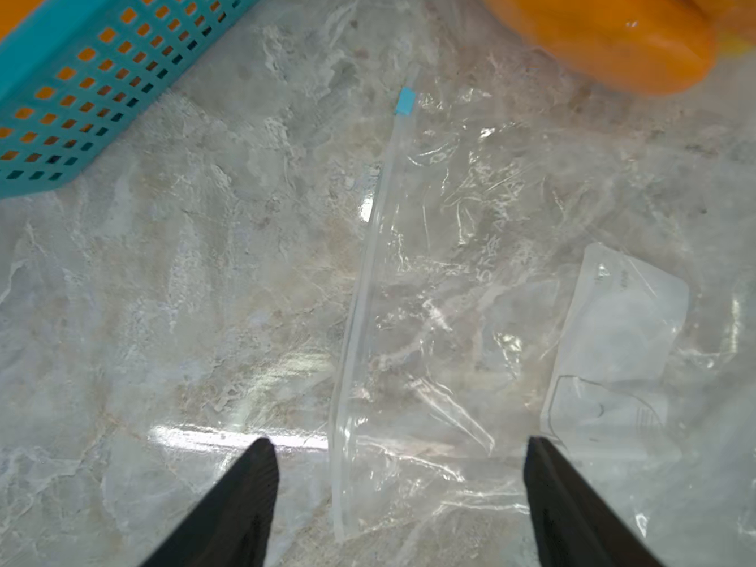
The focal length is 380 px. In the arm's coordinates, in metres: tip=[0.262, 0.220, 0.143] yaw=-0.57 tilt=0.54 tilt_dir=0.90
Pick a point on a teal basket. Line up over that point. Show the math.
Teal basket: pixel (120, 45)
Spot straight below the gripper: (396, 347)
Gap right in the picture ≈ -0.118 m
Gap up in the picture ≈ 0.129 m
Picture right, in the arm's axes = (cos(yaw), sin(yaw)) = (cos(-0.57), sin(-0.57)) = (0.842, -0.540)
Picture up, in the arm's axes = (-sin(yaw), cos(yaw)) = (0.540, 0.842)
Move = gap right × picture right + gap up × picture up = -0.118 × (0.842, -0.540) + 0.129 × (0.540, 0.842) = (-0.030, 0.172) m
New position = tip + move = (0.262, 0.220) + (-0.030, 0.172) = (0.232, 0.392) m
Distance to move = √((-0.030)² + 0.172²) = 0.175 m
Lined up before moving (within 0.02 m)? 0.175 ≥ 0.02, so no
